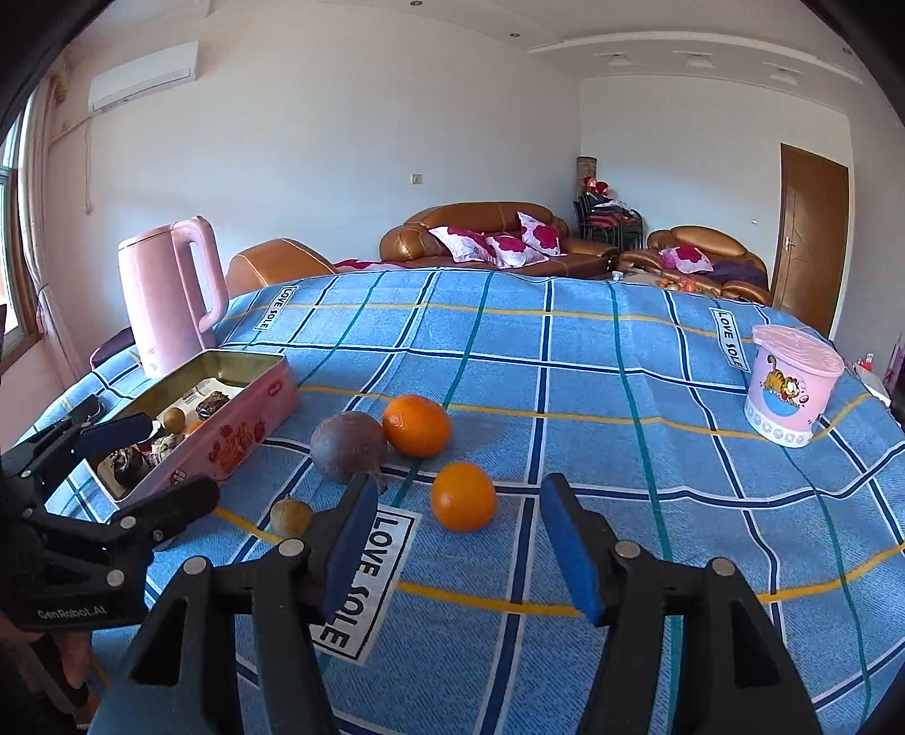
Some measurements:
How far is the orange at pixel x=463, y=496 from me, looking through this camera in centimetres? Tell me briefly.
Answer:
I'd estimate 17.1 cm.
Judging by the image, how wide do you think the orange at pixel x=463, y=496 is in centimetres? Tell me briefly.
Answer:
Looks like 3.4 cm.
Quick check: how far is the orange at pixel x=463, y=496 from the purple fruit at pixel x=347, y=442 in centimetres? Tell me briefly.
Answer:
Roughly 7.4 cm.
